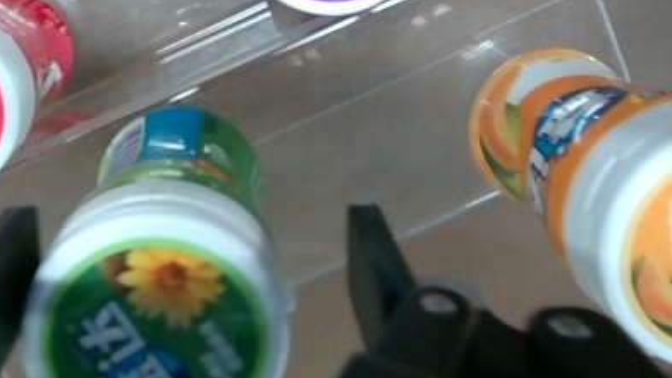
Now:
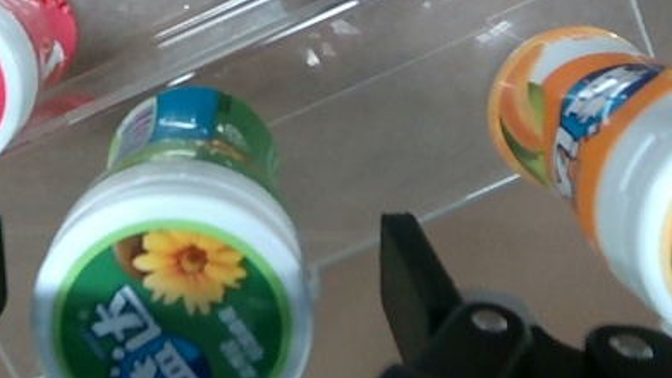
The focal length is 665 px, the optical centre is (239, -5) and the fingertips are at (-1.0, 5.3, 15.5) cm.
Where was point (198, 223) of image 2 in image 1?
[179, 241]
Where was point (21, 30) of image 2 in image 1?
[19, 52]
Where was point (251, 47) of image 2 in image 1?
[242, 67]
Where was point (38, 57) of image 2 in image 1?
[36, 78]
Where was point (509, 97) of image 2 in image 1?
[488, 116]
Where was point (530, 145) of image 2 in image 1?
[507, 163]
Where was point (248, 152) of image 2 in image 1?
[231, 171]
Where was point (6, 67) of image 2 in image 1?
[4, 89]
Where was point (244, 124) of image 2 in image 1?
[229, 144]
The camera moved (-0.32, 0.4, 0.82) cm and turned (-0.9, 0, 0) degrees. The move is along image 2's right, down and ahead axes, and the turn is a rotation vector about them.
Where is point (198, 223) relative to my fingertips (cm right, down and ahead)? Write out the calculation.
In image 1: (179, 241)
Lens distortion: small, but the parallax is too slight for a reliable depth
Depth by eye: about 12.1 cm
Right of the camera = (x - centre x) * depth / focal length = (198 - 239) * 12.1 / 665 = -0.7 cm
Down from the camera = (y - centre y) * depth / focal length = (223 - (-5)) * 12.1 / 665 = 4.1 cm
Offset = (right, down, depth) - fingertips = (-0.7, 4.1, 12.1) - (-1.0, 5.3, 15.5) = (0.3, -1.2, -3.4) cm
Would the fingertips close on that exact spot? maybe
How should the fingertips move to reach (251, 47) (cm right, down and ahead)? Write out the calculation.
In image 1: (242, 67)
Lens distortion: small
With the camera's turn undone = (242, 67) rotated by (0.9, 0, 0) degrees = (242, 56)
Disparity in x = 242 - 251 = -9 px, too small to triangulate
Depth by eye: about 27.0 cm
Right of the camera = (x - centre x) * depth / focal length = (251 - 239) * 27.0 / 665 = 0.5 cm
Down from the camera = (y - centre y) * depth / focal length = (47 - (-5)) * 27.0 / 665 = 2.1 cm
Offset = (right, down, depth) - fingertips = (0.5, 2.1, 27.0) - (-1.0, 5.3, 15.5) = (1.5, -3.2, 11.5) cm
Would the fingertips close on that exact spot? no
